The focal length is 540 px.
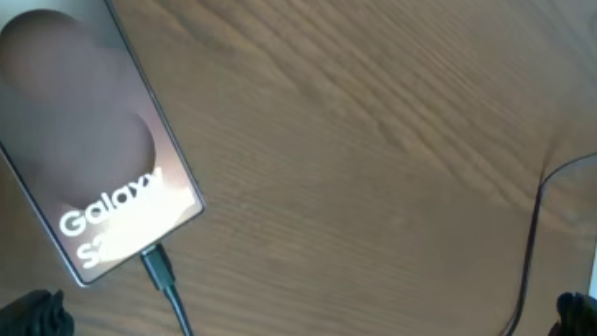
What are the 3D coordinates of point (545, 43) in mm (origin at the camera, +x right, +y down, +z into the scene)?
(268, -135, 560)

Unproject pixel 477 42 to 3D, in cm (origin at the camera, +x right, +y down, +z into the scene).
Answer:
(16.7, -11.7, 48.3)

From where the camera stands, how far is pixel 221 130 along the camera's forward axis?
32.9 cm

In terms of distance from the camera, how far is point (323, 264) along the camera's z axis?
38.4 centimetres

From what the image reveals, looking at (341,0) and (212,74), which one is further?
(341,0)

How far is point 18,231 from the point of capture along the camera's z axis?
265 millimetres

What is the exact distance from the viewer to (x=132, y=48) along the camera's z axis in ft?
0.958

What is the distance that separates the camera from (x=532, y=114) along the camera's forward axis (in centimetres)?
55.0

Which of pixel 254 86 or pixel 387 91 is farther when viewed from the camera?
pixel 387 91

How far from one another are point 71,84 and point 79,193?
54 mm

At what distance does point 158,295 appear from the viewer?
31.0cm

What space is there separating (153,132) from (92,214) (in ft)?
0.171

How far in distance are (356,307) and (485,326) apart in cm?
18.3

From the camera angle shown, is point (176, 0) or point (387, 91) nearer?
point (176, 0)

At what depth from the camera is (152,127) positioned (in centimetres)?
29.1

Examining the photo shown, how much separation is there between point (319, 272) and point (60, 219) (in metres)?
0.182

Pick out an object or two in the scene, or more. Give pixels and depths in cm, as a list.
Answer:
- phone [56,101]: 26.3 cm

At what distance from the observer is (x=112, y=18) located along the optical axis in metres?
0.275
